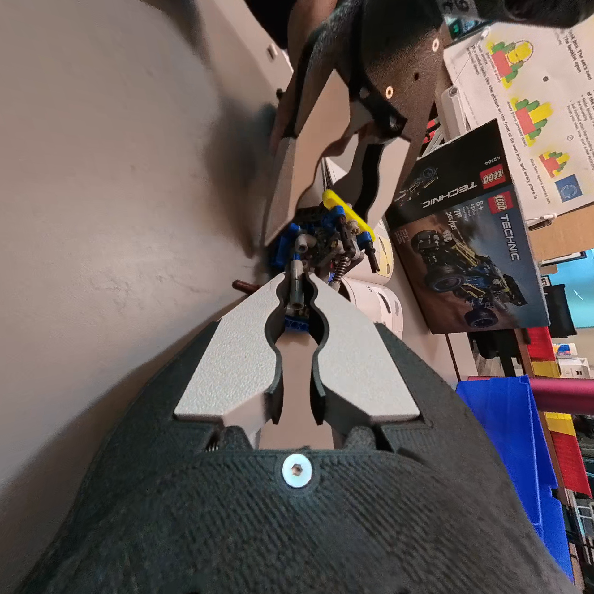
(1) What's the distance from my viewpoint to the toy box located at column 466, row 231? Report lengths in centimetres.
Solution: 31.3
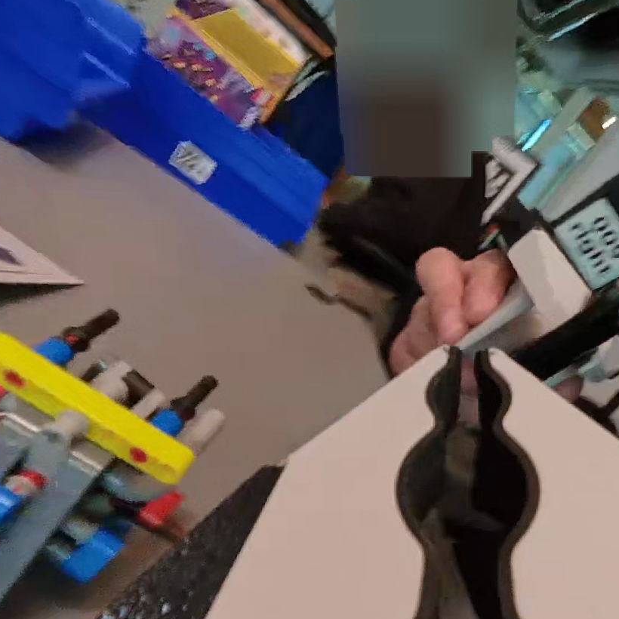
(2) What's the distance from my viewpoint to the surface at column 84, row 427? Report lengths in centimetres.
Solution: 16.3
